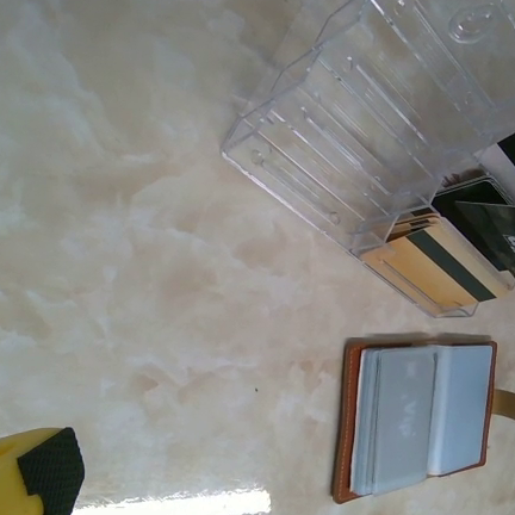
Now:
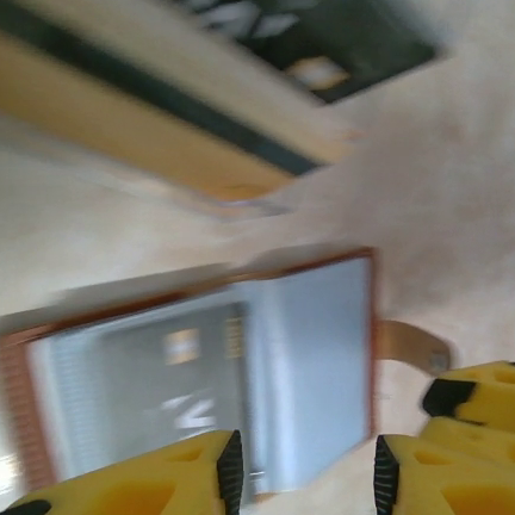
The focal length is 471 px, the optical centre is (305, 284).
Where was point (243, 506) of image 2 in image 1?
[417, 473]
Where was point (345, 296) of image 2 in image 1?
[479, 369]
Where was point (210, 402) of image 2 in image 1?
[416, 404]
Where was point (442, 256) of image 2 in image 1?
out of view
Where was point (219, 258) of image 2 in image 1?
[426, 333]
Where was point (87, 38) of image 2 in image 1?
[438, 244]
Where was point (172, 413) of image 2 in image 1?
[402, 402]
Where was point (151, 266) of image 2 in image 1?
[401, 330]
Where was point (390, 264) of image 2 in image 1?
[501, 360]
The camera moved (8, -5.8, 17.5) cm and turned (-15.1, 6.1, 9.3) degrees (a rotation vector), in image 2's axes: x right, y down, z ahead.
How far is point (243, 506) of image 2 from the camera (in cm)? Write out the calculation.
Match in image 1: (417, 473)
Lens distortion: small
Without the rotation = (417, 473) rotated by (15.1, -6.1, -9.3) degrees = (377, 323)
Disparity in y = 323 - 506 = -183 px
Pixels from centre = 323 - 284 = 39 px
Depth = (focal length * move down - pixels from centre * move ahead) / disparity = (471 * (-5.8) - 39 * 17.5) / (-183) = (-2731.8 - 682.5) / (-183) = -3414.3 / (-183) = 18.7 cm
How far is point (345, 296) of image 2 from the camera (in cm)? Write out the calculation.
Match in image 1: (479, 369)
Lens distortion: small
Without the rotation = (479, 369) rotated by (15.1, -6.1, -9.3) degrees = (424, 219)
Disparity in x = 424 - 345 = 79 px
Pixels from centre = 424 - 305 = 119 px
Depth = (focal length * move right - pixels from centre * move ahead) / disparity = (471 * 8 - 119 * 17.5) / 79 = (3768 - 2082.5) / 79 = 1685.5 / 79 = 21.3 cm
